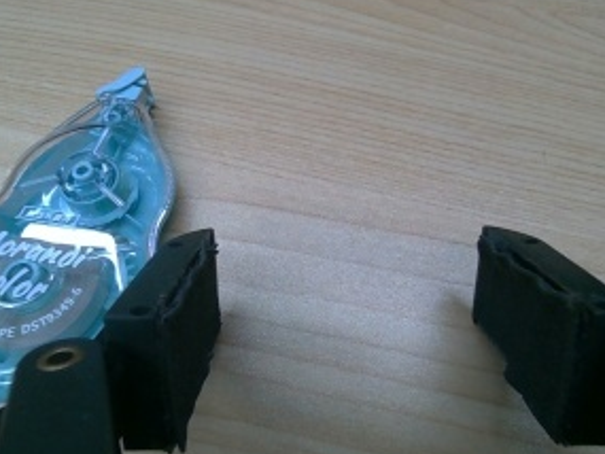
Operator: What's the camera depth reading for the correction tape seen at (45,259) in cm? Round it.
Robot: about 10 cm
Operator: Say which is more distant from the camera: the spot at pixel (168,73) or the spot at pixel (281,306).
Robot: the spot at pixel (168,73)
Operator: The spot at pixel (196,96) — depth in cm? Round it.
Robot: about 15 cm
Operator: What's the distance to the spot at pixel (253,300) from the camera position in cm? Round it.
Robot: about 11 cm
